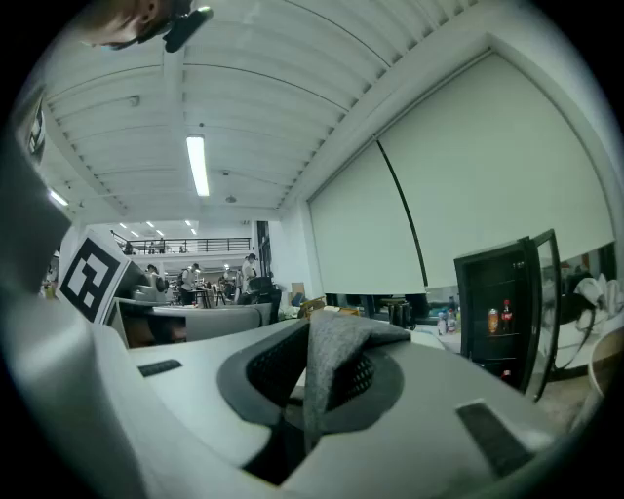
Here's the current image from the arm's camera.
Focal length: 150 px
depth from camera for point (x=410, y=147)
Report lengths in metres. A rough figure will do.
1.1 metres
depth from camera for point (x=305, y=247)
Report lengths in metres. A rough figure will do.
2.6 metres
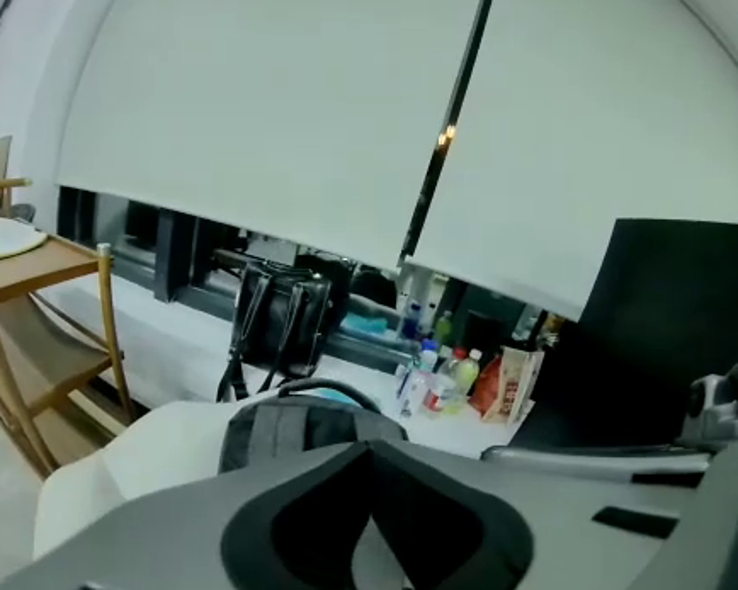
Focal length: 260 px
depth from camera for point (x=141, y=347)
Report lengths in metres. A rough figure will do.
0.6 metres
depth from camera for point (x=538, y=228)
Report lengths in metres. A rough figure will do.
0.6 metres
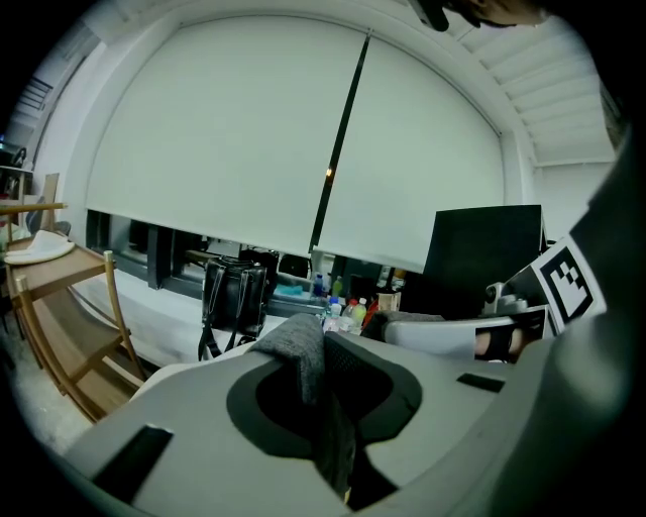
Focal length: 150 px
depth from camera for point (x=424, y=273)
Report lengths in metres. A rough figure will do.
0.5 metres
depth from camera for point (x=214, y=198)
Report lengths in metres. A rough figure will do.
0.5 metres
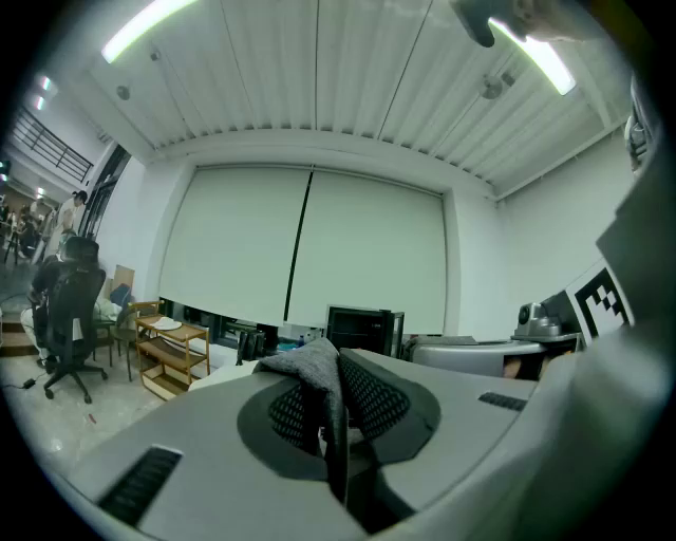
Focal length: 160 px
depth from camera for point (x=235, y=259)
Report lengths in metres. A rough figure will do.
1.5 metres
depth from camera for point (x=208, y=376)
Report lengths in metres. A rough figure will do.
0.8 metres
